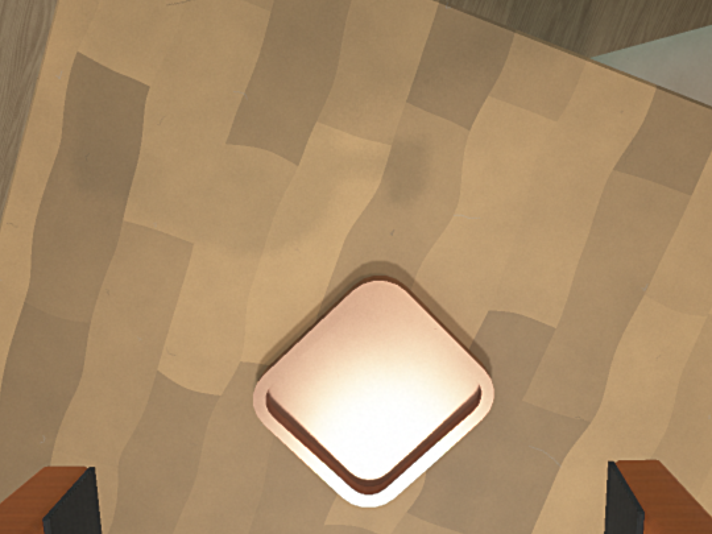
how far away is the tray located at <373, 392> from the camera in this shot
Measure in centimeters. About 38.0 cm
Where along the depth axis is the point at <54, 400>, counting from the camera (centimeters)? About 39.3 cm
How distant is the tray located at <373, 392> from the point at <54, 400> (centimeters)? About 17.3 cm
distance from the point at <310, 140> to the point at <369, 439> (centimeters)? About 16.5 cm
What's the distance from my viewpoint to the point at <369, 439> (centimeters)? About 38.6 cm
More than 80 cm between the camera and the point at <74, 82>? No
